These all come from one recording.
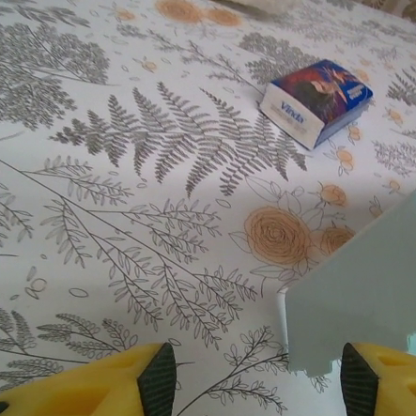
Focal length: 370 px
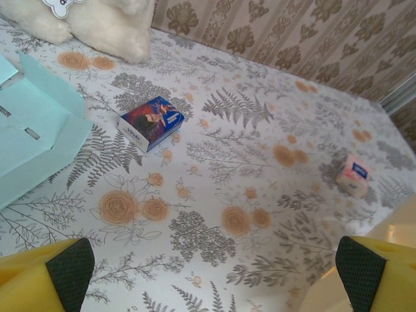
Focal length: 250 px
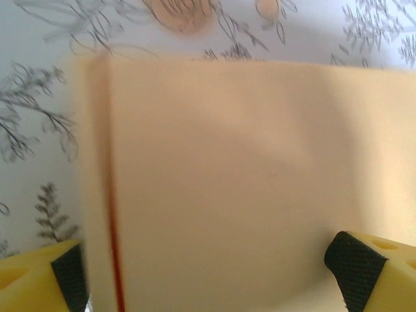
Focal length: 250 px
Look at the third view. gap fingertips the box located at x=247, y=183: 0.027 m
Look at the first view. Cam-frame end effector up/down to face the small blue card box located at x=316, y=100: Up
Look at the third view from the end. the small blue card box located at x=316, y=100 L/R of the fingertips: Right
